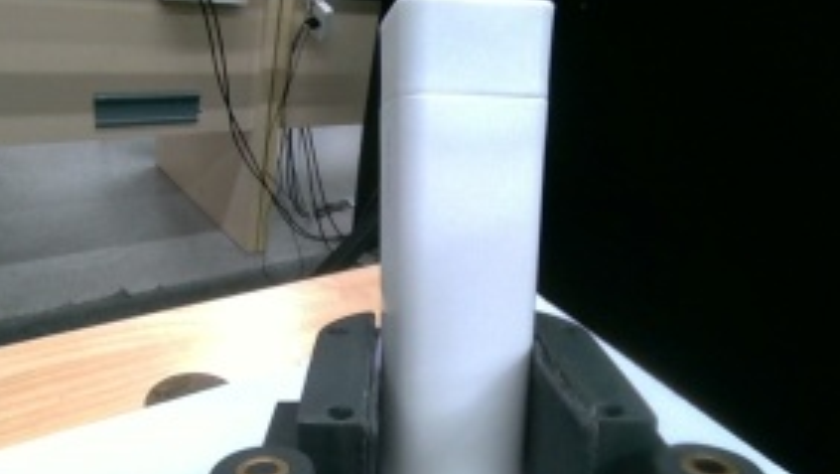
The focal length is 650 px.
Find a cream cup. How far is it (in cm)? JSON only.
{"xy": [460, 350], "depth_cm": 8.9}
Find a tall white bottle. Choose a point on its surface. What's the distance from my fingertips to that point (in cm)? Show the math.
Where the fingertips would meet: pixel (437, 374), depth ≈ 11.4 cm
Tall white bottle: pixel (460, 305), depth ≈ 8.8 cm
Ahead = object depth - fingertip depth = 8.8 - 11.4 = -2.6 cm
Right of the fingertips ≈ 0.1 cm
Down from the fingertips ≈ -1.1 cm
Straight-line distance = sqrt(ahead^2 + right^2 + down^2) = sqrt((-2.6)^2 + 0.1^2 + (-1.1)^2) = 2.8 cm
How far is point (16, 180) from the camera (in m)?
1.731
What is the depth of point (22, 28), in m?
1.086
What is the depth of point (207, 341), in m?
0.387
